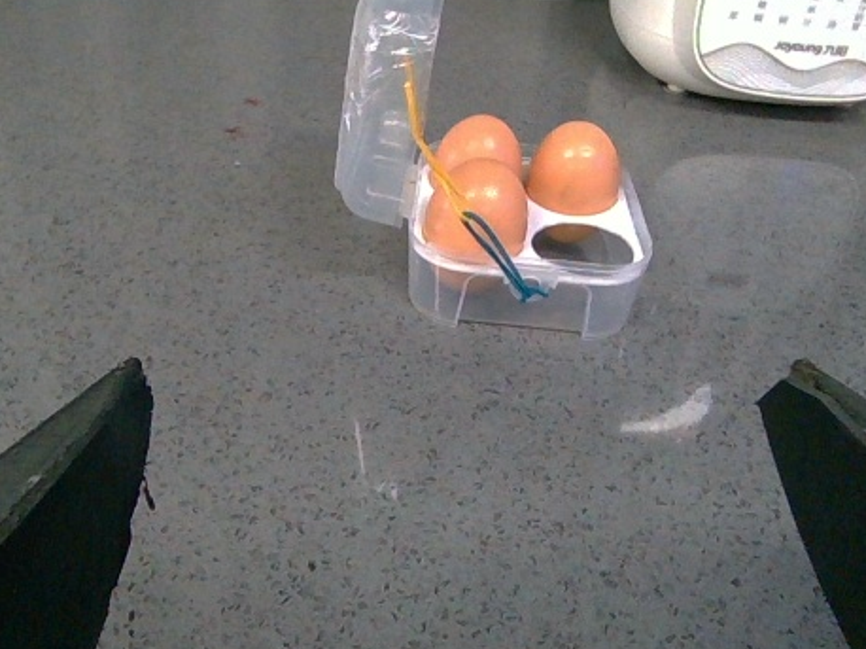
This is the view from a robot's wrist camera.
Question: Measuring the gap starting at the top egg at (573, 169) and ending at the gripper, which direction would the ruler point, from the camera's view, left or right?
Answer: Left

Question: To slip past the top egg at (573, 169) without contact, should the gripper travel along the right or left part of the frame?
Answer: Left

